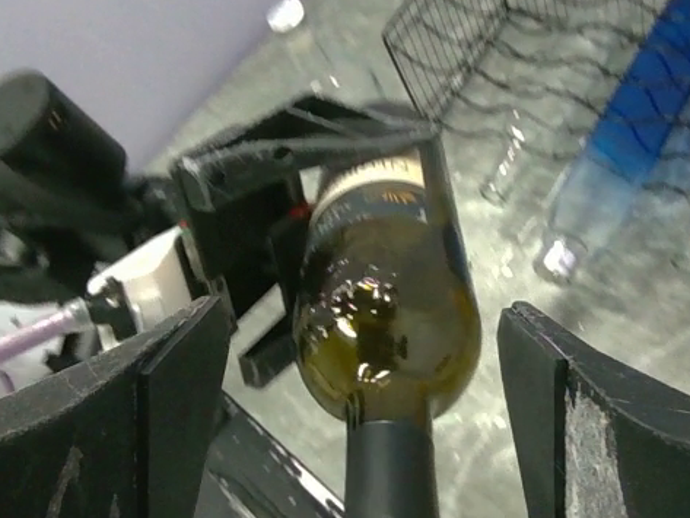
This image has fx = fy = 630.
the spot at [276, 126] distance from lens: 31.4 cm
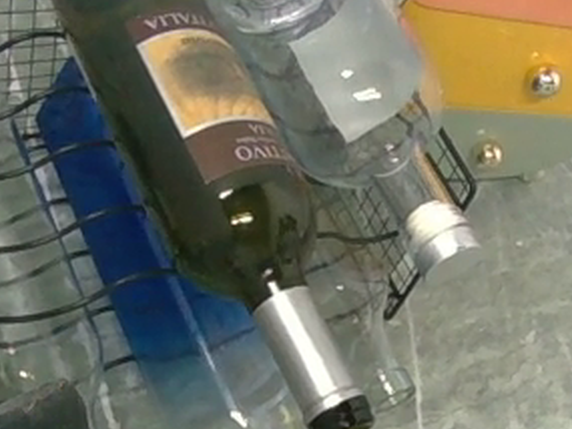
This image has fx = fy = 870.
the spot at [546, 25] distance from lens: 53.5 cm
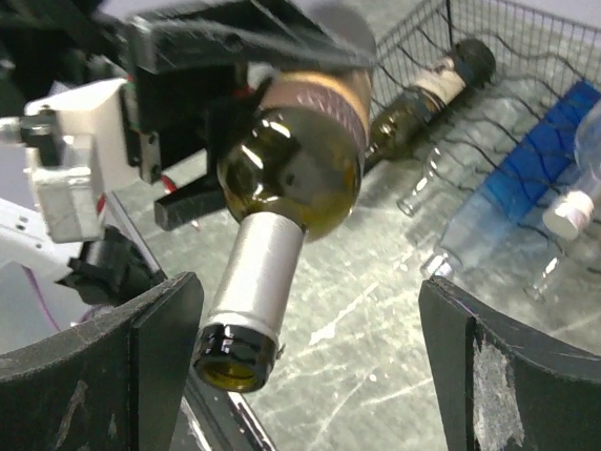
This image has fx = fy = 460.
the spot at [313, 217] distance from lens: 21.1 cm
